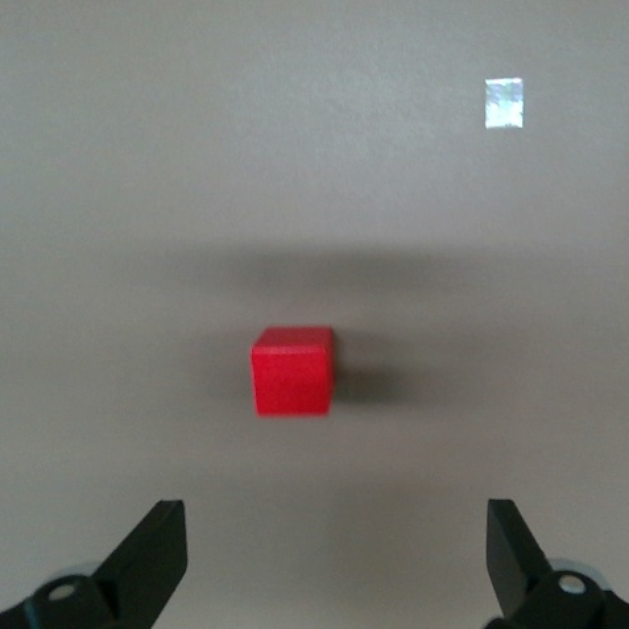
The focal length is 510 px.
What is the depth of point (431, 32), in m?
0.32
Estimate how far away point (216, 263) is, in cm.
35.4
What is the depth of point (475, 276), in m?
0.35
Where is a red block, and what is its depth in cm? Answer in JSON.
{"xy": [290, 358], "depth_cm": 31.8}
